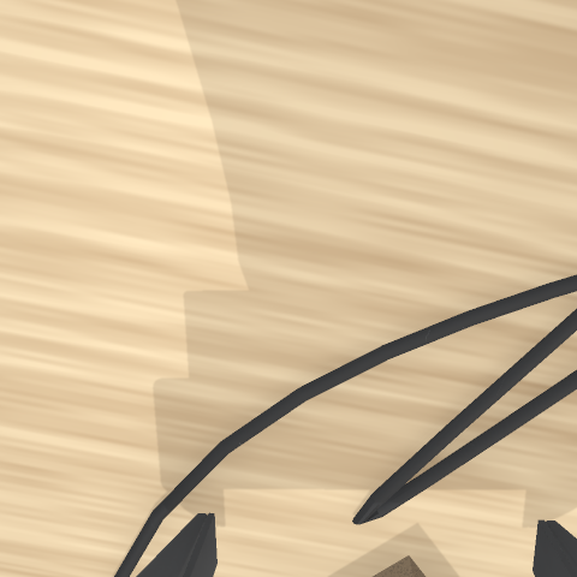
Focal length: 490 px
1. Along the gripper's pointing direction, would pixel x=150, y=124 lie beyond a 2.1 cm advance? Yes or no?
no
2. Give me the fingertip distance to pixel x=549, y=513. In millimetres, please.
58
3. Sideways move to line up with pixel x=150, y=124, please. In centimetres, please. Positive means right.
-6.1
